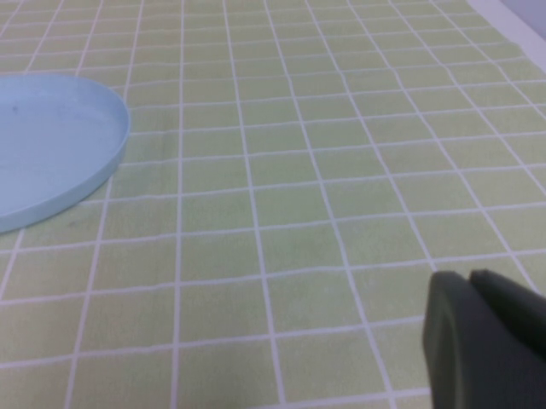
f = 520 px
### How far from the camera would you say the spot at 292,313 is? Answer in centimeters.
Close to 29.1 cm.

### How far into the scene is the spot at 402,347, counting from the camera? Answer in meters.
That's 0.273 m.

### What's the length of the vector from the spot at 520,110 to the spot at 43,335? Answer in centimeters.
I'd say 41.4 cm.

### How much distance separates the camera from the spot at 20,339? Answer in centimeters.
Roughly 28.1 cm.

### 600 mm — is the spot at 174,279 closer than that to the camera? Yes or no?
yes

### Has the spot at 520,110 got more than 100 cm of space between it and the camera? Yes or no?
no

